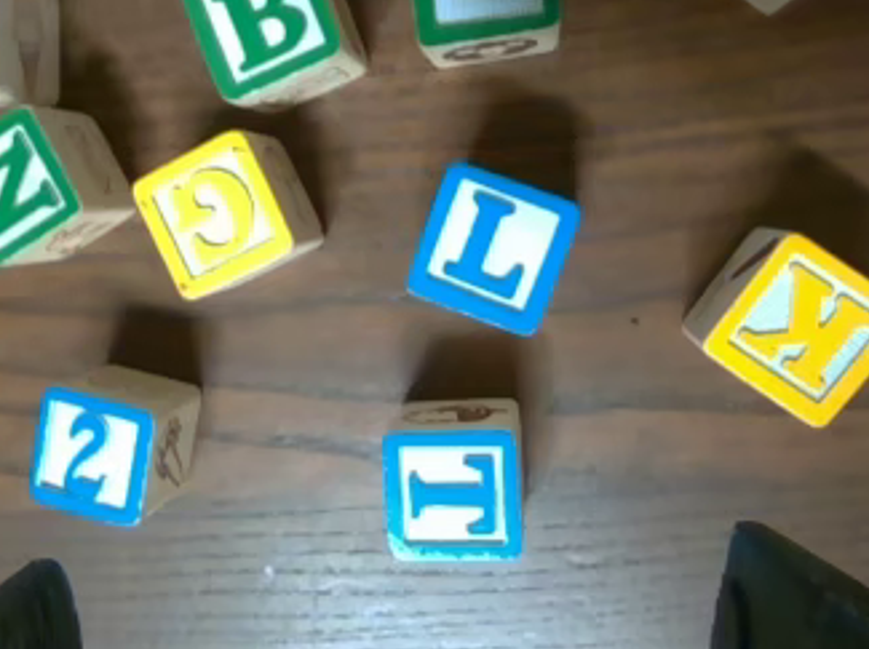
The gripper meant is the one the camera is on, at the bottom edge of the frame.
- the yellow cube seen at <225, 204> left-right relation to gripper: Left
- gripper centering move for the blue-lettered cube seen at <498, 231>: Right by 2.6 cm, up by 0.8 cm
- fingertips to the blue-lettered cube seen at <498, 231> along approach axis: 10.3 cm
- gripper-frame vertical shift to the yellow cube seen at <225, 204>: Up by 1.0 cm
